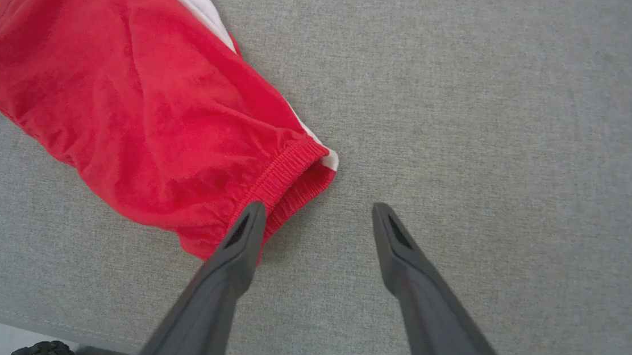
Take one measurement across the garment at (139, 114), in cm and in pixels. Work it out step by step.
Physical size ~ 14.3 cm
Opposite edges: (79, 174), (226, 28)
Size in pixels = sqrt((226 - 79)**2 + (174 - 28)**2) = 207 px
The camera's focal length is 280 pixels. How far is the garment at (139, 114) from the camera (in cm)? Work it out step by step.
Depth = focal length * physical size / size in pixels = 280 * 14.3 / 207 = 19.3 cm
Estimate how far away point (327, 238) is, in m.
0.19
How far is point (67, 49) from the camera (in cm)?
19.9
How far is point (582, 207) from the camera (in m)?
0.19
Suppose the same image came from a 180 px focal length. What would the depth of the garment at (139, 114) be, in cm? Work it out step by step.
Depth = focal length * physical size / size in pixels = 180 * 14.3 / 207 = 12.4 cm
